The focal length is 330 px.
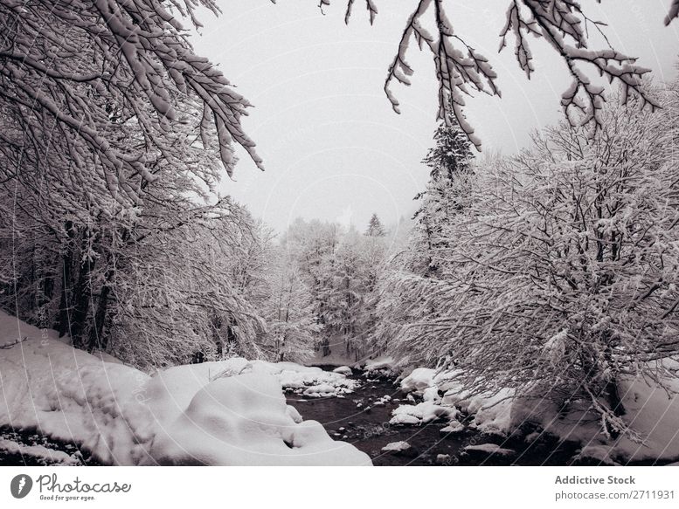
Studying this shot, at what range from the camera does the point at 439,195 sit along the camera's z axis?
1338cm

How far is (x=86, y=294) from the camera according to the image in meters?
6.64

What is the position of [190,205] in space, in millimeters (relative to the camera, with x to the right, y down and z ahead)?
(-3165, -1037, 7062)

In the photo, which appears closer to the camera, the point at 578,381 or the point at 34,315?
the point at 578,381

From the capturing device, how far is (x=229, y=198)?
718cm

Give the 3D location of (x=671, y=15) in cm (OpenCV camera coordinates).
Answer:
(104, -75, 103)

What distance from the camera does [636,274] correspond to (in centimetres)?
455

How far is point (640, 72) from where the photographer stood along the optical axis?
51.4 inches

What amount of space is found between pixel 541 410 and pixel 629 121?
5.14 meters

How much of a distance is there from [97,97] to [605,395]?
30.1 ft

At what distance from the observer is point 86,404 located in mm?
4171

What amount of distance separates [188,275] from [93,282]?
5.56 ft

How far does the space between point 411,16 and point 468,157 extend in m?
14.6

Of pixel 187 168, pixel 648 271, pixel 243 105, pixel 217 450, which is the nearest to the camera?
pixel 243 105

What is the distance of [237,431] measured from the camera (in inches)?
149

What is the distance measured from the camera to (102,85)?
12.9 ft

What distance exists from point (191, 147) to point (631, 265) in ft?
26.3

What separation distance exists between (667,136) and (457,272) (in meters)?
3.80

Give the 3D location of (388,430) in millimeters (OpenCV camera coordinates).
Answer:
(1278, 4599, 8629)

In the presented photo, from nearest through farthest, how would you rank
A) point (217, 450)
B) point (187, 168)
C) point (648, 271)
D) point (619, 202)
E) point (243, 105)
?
point (243, 105) → point (217, 450) → point (648, 271) → point (619, 202) → point (187, 168)

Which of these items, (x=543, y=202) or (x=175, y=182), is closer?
(x=543, y=202)

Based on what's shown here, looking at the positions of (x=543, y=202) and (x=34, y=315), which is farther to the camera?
(x=34, y=315)

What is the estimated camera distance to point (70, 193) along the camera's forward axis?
403 centimetres
